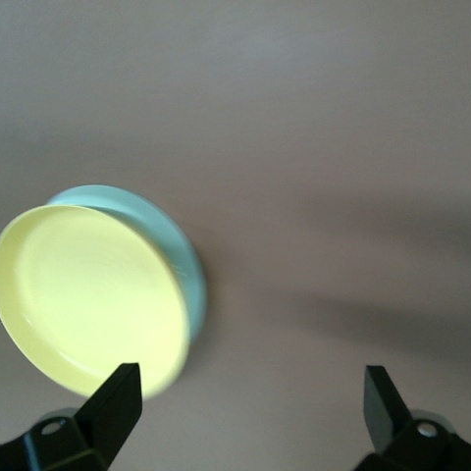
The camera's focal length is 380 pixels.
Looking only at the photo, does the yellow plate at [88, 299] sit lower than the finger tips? No.
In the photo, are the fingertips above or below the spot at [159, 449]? The fingertips appear above the spot at [159, 449] in the photo.
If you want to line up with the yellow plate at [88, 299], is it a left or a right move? Looks like left.
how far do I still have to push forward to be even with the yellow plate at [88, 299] It's 0.178 metres.
